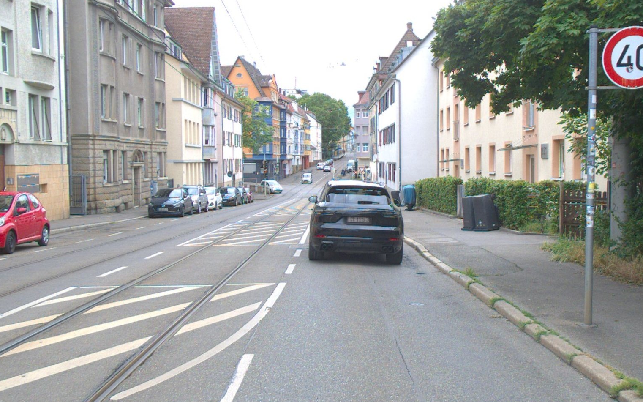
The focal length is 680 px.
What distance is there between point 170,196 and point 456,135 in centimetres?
1815

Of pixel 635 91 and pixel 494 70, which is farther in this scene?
pixel 494 70

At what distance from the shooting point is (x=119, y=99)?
39184 millimetres

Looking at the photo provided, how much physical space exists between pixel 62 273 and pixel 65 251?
4355 mm

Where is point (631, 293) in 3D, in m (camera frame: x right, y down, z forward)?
(3.98, 1.14, 8.57)

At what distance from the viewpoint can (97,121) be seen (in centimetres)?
3516

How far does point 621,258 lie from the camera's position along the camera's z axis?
10038 millimetres

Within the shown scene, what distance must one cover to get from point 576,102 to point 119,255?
34.4 ft

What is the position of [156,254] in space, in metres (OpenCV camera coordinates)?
(-3.71, 1.15, 15.53)

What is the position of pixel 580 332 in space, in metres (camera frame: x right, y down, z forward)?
(2.60, 1.26, 6.74)

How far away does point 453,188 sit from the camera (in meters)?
28.5

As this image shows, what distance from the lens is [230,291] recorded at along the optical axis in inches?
395

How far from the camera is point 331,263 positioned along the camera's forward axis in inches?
530

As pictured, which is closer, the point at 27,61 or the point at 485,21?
the point at 485,21

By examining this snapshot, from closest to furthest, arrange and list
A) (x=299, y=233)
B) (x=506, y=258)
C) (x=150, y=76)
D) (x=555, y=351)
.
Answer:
1. (x=555, y=351)
2. (x=506, y=258)
3. (x=299, y=233)
4. (x=150, y=76)

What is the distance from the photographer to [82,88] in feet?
112

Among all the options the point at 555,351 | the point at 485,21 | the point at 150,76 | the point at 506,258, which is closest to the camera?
the point at 555,351

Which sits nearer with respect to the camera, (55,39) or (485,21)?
(485,21)

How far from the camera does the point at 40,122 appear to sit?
90.3 ft

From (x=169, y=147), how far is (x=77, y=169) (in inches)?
751

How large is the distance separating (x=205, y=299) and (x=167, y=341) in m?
2.64

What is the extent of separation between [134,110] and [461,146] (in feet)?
65.6

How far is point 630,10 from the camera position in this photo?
22.8 ft
